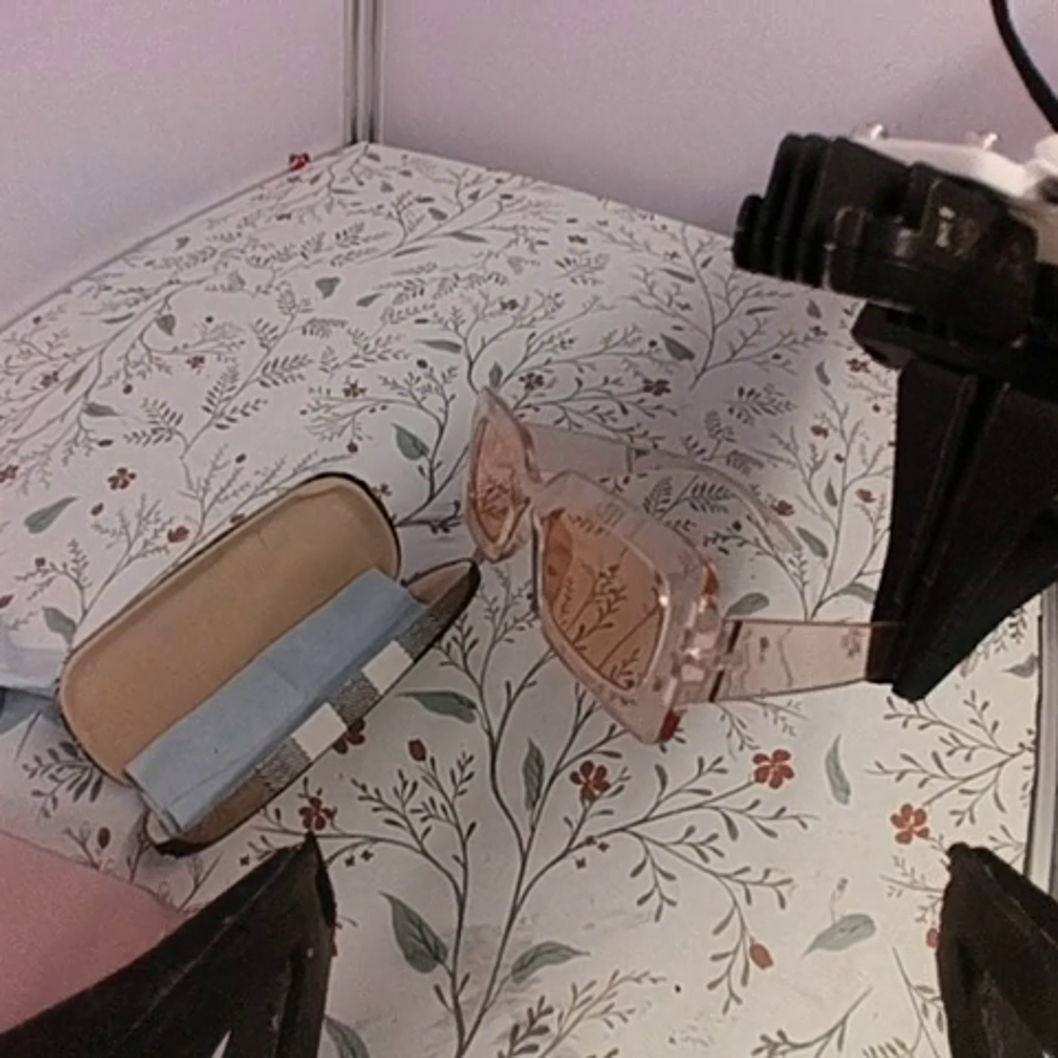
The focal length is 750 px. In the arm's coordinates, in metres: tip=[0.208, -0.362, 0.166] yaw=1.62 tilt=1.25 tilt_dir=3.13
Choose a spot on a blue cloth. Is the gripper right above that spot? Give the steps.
Blue cloth: at (212, 748)
Where the gripper would land: (548, 1028)
Offset right in the image ≈ -0.129 m
Offset up in the image ≈ 0.078 m
Image right, in the arm's axes = (cos(yaw), sin(yaw)) = (cos(1.62), sin(1.62)) = (-0.049, 0.999)
Image up, in the arm's axes = (-sin(yaw), cos(yaw)) = (-0.999, -0.049)
Move = offset right · image right + offset up · image up = -0.129 · (-0.049, 0.999) + 0.078 · (-0.999, -0.049) = (-0.072, -0.133) m
Target = tip + move = (0.208, -0.362) + (-0.072, -0.133) = (0.136, -0.495) m
Distance to move = √((-0.072)² + (-0.133)²) = 0.151 m
Lined up (within 0.02 m)? 0.151 ≥ 0.02, so no
